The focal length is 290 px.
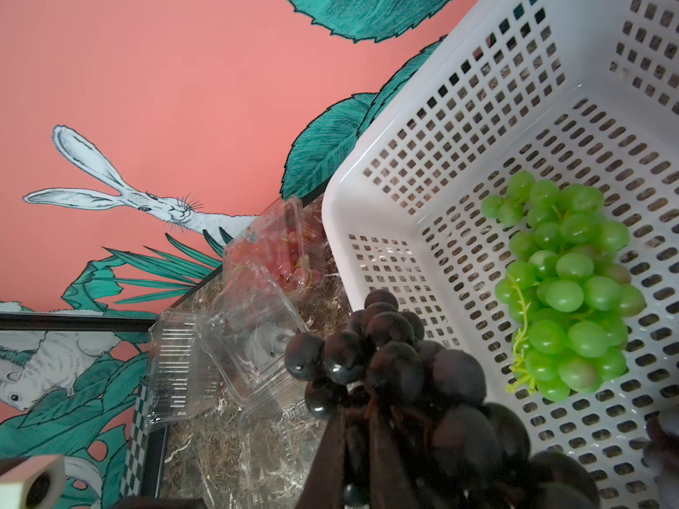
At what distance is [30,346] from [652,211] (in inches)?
43.40

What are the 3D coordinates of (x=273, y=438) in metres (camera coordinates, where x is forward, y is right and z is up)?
(0.411, -0.093, -0.248)

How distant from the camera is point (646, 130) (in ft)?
0.644

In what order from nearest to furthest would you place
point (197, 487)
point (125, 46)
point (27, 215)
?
point (125, 46)
point (27, 215)
point (197, 487)

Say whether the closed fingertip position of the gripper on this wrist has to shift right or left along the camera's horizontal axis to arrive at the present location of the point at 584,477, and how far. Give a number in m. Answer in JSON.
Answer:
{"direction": "right", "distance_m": 0.061}

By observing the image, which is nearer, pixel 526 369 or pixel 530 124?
pixel 526 369

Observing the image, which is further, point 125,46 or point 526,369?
point 125,46

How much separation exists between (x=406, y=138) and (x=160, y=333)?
1.467 feet

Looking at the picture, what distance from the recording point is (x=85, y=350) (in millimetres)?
769

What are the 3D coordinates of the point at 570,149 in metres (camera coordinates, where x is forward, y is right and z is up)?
(0.225, 0.189, 0.080)

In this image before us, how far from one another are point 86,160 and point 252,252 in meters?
0.230

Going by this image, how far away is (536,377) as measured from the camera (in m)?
0.174

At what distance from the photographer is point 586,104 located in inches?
8.78

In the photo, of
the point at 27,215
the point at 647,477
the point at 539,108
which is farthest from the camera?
the point at 27,215

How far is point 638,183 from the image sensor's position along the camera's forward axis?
197 mm

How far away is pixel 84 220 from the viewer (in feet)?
1.565

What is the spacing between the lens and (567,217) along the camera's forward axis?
0.188 m

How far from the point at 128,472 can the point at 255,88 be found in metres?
0.801

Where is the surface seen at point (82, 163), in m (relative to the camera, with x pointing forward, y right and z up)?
(0.387, -0.328, 0.109)

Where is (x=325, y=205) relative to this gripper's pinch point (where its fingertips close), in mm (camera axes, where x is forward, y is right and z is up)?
(169, -17, 95)

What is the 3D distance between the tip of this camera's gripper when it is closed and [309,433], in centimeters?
32.3

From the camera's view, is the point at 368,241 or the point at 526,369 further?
the point at 368,241

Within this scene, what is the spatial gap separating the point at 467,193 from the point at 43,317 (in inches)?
38.35

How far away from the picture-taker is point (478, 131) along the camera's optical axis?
245 mm

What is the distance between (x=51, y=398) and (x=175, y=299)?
0.323 metres

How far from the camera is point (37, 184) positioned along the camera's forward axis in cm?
40.3

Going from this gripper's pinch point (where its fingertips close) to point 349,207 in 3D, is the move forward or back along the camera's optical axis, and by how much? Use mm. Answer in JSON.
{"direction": "forward", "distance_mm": 172}
